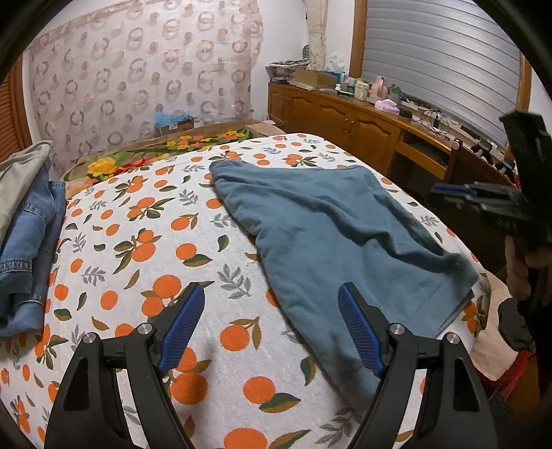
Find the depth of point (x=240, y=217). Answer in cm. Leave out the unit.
21.0
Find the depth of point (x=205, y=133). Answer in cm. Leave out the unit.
117.5
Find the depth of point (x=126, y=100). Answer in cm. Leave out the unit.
125.3
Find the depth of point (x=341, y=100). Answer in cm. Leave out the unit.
121.6
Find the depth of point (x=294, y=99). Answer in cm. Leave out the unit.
162.1
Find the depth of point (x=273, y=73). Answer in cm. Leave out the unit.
171.6
